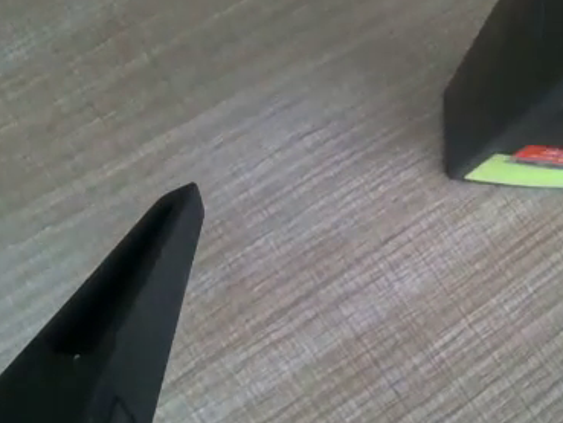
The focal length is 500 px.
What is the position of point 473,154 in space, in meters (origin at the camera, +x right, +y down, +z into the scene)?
(0.054, -0.016, 0.133)

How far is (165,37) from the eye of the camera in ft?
0.582

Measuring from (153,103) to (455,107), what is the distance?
0.325 ft

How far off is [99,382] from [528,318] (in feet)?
0.440

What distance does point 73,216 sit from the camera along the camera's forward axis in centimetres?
16.9

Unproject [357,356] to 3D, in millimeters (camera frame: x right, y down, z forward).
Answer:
(25, 46, 157)

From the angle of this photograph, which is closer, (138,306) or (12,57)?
(138,306)

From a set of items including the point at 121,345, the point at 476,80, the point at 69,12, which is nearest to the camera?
the point at 121,345

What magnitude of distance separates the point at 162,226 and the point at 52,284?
0.077m

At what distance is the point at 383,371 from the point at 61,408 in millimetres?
108

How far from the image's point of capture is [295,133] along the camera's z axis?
0.559 ft

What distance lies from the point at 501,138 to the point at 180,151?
0.337 feet

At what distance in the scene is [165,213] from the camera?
11.2 centimetres

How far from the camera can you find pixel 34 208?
17.0 centimetres

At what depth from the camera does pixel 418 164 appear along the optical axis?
6.53 inches

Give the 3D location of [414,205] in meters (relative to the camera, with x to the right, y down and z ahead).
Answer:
(0.045, -0.002, 0.164)

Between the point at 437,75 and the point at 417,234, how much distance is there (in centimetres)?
5.7

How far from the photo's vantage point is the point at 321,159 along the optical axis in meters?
0.168

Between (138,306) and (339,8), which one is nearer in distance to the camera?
(138,306)

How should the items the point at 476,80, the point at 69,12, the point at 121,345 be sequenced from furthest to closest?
the point at 69,12
the point at 476,80
the point at 121,345

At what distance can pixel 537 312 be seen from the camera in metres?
0.154

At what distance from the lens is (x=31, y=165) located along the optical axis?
0.172m
